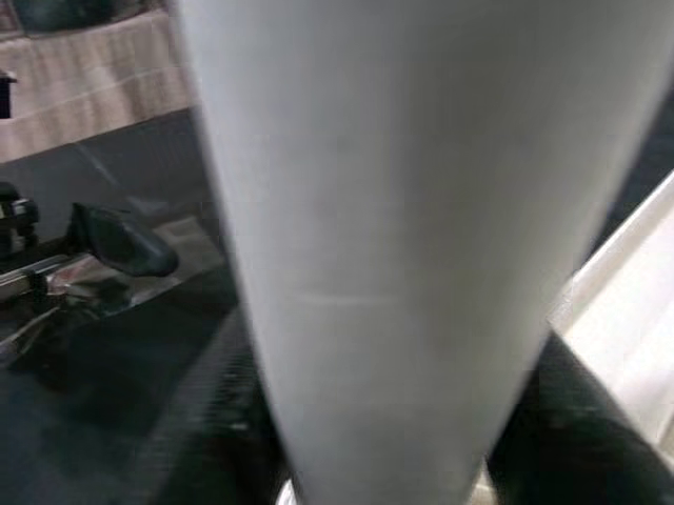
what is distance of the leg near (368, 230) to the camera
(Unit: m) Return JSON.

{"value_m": 0.052}

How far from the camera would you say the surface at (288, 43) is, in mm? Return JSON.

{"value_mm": 44}

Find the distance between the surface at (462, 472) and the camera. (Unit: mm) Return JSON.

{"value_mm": 64}

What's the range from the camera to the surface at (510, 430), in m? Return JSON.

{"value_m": 0.063}

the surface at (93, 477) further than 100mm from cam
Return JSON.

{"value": true}

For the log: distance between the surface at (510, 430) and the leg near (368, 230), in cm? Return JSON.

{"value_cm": 3.8}

